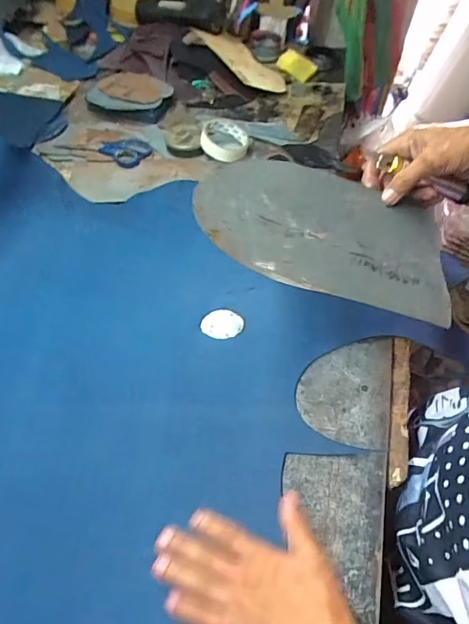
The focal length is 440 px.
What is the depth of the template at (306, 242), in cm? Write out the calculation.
Edges: (192, 197), (440, 265)
True span ≈ 25.9 cm
Span in the image = √((440 − 192)² + (265 − 197)²) = 257 px
Depth = focal length × true span ÷ span in the image = 440 × 25.9 ÷ 257 = 44.3 cm
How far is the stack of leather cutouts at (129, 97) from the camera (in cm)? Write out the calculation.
Edges: (93, 85), (169, 105)
True span ≈ 16.3 cm
Span in the image = √((169 − 93)² + (105 − 85)²) = 79 px
Depth = focal length × true span ÷ span in the image = 440 × 16.3 ÷ 79 = 90.8 cm
